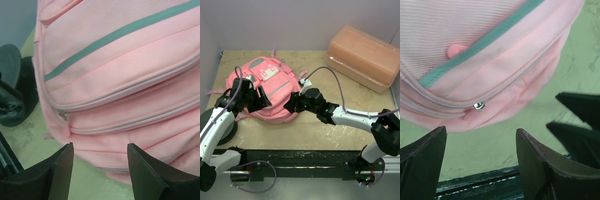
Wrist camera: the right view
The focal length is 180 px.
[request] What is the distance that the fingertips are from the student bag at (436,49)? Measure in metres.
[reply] 0.076 metres
